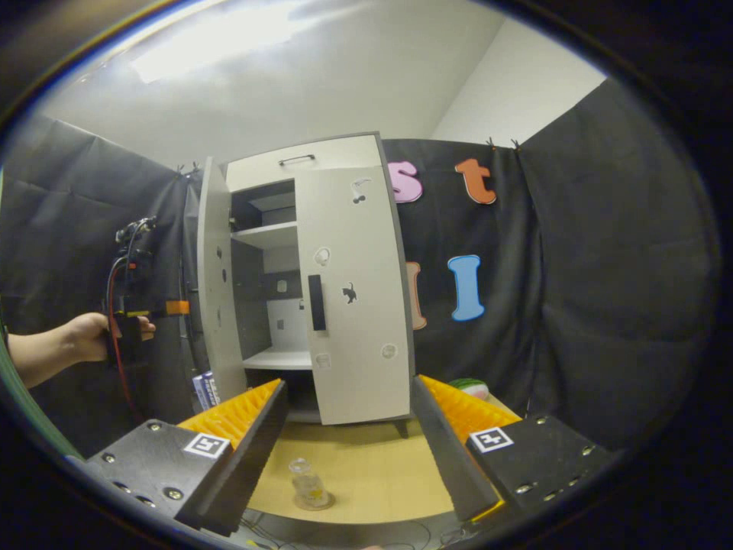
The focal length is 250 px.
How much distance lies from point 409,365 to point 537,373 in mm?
873

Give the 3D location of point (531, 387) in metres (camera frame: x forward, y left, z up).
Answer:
(0.945, -0.882, -0.651)

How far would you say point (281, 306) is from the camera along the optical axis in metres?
0.93

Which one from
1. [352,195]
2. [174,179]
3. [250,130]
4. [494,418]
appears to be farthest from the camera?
[250,130]

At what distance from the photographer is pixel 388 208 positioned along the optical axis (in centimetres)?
65.5

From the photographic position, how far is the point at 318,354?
0.62 meters

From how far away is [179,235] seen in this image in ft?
2.95

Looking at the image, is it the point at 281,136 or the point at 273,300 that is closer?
the point at 273,300

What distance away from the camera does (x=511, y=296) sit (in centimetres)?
97.8

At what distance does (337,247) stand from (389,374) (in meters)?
0.42

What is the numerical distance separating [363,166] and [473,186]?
0.64 metres

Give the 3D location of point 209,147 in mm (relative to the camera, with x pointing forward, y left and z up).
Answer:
(1751, 1512, 1460)

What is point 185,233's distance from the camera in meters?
0.92

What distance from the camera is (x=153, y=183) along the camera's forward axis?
2.355 ft

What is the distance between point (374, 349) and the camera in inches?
24.69

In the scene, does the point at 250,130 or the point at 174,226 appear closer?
the point at 174,226

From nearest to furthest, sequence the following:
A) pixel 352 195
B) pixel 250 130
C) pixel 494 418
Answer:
pixel 494 418, pixel 352 195, pixel 250 130

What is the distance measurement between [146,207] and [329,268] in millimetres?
884

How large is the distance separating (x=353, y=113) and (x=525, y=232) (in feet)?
6.31

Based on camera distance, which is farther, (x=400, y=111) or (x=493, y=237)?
(x=400, y=111)

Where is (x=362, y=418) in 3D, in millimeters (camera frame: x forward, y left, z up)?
(611, 2, -482)

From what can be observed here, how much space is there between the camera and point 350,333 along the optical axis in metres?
0.63

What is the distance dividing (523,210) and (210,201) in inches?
50.37
